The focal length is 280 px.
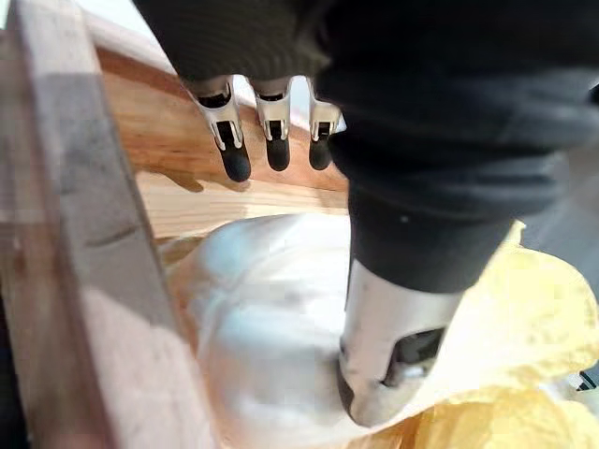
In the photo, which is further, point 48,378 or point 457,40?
point 48,378

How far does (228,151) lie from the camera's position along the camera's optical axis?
0.429 ft

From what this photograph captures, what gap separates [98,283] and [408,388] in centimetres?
8.2

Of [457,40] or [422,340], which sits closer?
[457,40]

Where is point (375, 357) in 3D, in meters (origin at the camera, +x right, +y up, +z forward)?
(0.018, -0.033, 0.076)

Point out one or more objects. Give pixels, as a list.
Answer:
- pale yellow cabbage (272, 318)

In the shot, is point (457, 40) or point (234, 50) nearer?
point (457, 40)

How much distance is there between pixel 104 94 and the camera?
0.08 metres

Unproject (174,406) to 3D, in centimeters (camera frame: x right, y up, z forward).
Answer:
(-2.9, -3.8, 6.2)

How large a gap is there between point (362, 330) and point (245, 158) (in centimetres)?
10.4

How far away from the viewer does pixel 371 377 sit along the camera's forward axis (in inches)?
3.12

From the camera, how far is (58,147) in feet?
0.21

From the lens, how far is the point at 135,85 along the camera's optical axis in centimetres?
10.3

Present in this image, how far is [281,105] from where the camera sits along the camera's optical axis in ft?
0.45

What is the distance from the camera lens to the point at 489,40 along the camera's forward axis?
0.04 metres

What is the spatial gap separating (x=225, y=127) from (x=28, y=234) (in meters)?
0.08

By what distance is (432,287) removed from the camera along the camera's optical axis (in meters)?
0.06
